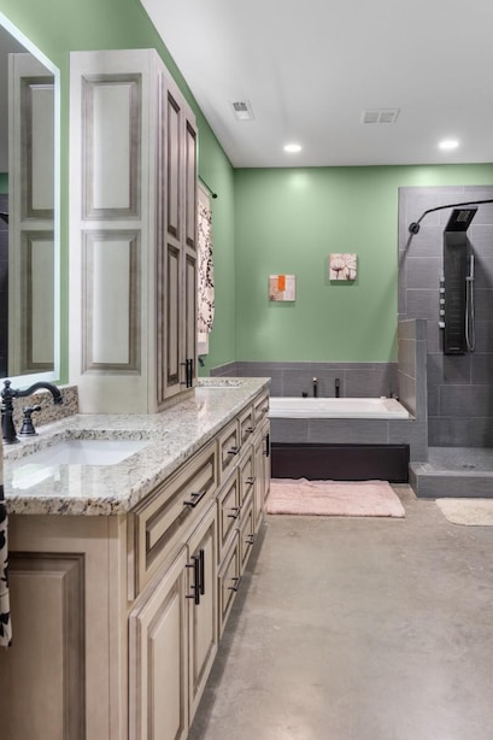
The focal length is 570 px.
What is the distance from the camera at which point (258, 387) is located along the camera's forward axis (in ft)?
10.6

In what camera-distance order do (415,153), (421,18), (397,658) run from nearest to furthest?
1. (397,658)
2. (421,18)
3. (415,153)

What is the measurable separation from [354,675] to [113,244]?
1.89 m

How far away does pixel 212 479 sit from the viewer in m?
1.93

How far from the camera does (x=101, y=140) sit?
7.51ft

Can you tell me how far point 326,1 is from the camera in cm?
279

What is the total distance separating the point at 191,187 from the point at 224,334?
8.65ft

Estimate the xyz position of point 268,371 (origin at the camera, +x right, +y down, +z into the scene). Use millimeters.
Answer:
(233, 6, 5800)

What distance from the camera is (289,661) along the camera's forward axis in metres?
2.22

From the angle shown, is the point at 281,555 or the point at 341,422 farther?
the point at 341,422

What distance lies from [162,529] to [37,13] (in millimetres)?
1793

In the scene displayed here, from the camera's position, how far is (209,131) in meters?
4.66

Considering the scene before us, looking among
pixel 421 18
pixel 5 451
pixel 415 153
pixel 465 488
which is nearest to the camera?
pixel 5 451

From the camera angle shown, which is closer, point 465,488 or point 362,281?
point 465,488

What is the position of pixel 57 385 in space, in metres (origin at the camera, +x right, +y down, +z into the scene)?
(-0.73, 0.05, 2.25)

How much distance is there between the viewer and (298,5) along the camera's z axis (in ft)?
9.26

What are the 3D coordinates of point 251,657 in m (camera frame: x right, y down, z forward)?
(0.02, 1.10, 2.25)

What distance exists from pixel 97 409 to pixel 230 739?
1249 millimetres

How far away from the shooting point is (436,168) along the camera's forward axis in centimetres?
546

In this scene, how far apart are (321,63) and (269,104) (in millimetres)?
745

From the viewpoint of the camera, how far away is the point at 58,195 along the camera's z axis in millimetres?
2168

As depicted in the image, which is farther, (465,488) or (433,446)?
(433,446)

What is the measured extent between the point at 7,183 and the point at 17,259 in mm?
241
